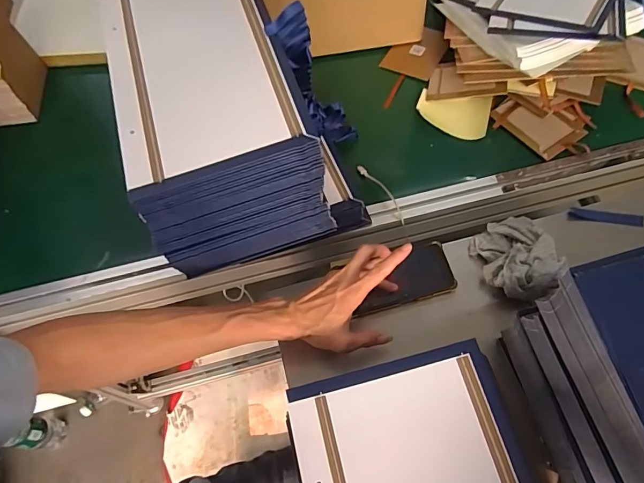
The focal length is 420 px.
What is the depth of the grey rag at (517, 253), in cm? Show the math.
Edges: (471, 257), (562, 257)
Physical span ≈ 12.7 cm
Span in pixels = 562 - 471 = 91 px
Distance from the camera = focal length · physical span / span in pixels = 420 · 12.7 / 91 = 58.6 cm
